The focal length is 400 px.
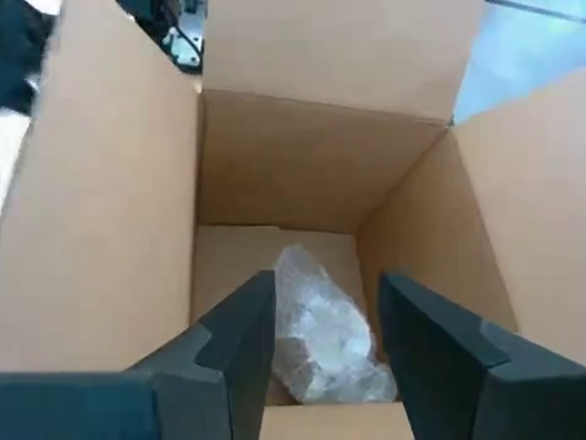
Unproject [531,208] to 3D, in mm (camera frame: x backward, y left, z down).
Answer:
(-299, -180, -9)

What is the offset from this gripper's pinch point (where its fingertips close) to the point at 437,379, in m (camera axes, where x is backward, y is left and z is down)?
(0.037, -0.016, 0.010)

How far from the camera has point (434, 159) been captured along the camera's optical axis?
0.398 meters

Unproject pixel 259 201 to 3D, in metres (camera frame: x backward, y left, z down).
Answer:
(-0.490, 0.042, -0.023)

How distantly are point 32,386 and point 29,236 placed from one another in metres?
0.176

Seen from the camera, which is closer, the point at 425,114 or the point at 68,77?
the point at 68,77

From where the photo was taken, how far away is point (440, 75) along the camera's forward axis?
348mm

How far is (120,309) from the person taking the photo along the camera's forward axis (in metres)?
0.225

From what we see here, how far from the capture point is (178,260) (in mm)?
287

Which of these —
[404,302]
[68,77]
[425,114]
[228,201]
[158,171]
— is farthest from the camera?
[228,201]

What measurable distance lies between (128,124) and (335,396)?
31.7cm

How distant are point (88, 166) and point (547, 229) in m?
0.308

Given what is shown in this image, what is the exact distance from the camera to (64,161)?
7.99 inches

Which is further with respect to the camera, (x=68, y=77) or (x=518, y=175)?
(x=518, y=175)

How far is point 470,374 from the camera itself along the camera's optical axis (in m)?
0.062

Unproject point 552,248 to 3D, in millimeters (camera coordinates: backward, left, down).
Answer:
(-283, -186, 21)

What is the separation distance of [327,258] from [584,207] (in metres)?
0.321

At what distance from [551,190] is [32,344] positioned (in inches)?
13.18

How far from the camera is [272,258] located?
52.7 cm

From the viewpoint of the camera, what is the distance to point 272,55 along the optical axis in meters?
0.324

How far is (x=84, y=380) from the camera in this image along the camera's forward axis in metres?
0.034

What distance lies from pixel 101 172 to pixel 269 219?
1.030 feet

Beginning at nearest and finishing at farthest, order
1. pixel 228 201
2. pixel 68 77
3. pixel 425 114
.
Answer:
pixel 68 77 → pixel 425 114 → pixel 228 201

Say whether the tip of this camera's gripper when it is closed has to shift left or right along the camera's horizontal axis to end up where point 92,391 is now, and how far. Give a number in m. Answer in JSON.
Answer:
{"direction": "left", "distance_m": 0.027}

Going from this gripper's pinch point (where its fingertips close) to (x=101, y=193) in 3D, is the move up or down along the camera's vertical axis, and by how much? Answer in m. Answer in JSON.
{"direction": "up", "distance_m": 0.034}

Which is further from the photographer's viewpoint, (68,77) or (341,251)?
(341,251)

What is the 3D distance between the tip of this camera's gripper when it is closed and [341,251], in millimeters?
451
